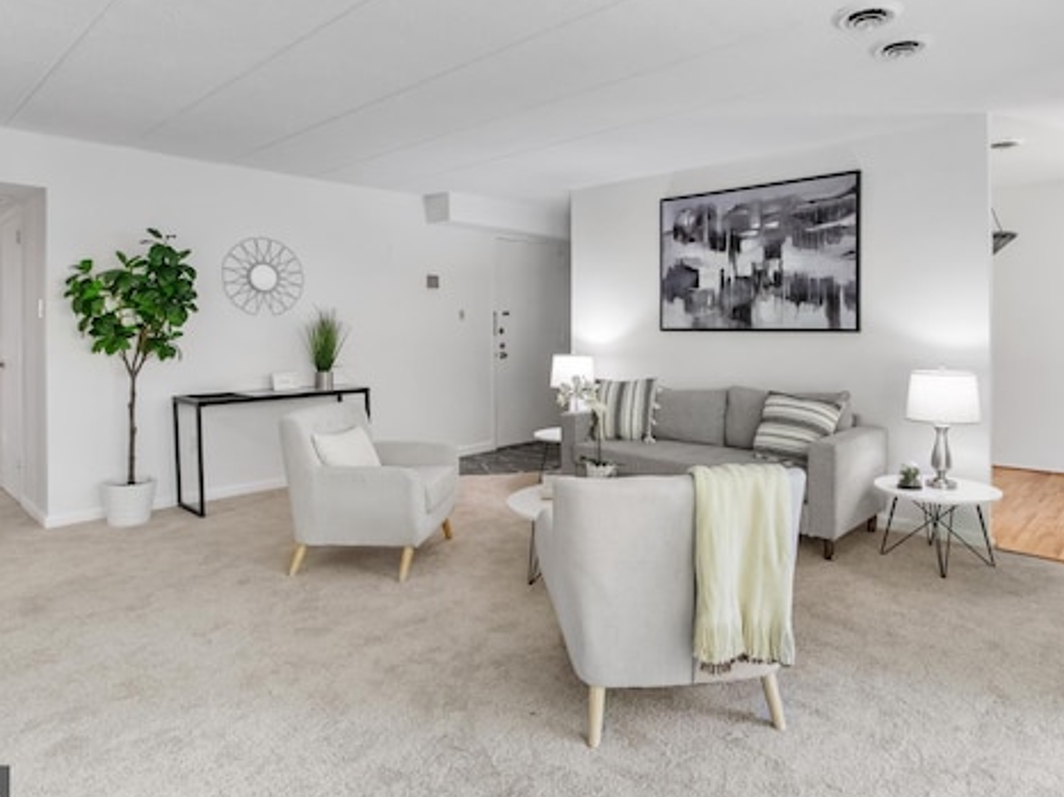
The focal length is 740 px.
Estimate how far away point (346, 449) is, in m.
3.684
